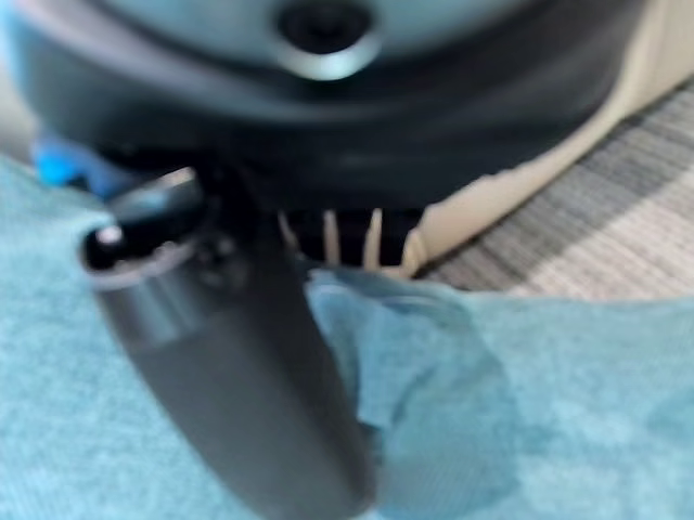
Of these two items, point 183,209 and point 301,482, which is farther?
point 301,482

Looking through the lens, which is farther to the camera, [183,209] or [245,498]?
[245,498]

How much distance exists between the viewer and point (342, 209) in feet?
0.227

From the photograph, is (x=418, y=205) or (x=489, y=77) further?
(x=418, y=205)

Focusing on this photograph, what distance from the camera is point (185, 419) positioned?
0.062m

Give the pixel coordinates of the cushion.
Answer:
(564, 402)

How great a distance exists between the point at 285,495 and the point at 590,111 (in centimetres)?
10.2

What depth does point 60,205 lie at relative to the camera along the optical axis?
114 millimetres

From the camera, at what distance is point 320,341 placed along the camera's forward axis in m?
0.076

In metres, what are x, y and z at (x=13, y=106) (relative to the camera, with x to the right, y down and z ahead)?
(-0.121, -0.060, 0.116)

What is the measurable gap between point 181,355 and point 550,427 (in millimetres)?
133

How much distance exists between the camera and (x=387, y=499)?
109 millimetres

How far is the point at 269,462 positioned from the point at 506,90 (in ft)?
0.269

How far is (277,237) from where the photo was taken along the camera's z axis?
0.065 metres

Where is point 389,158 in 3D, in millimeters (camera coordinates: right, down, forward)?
(7, -19, 56)

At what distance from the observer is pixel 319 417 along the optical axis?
2.91 inches

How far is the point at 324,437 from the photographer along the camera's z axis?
75 millimetres
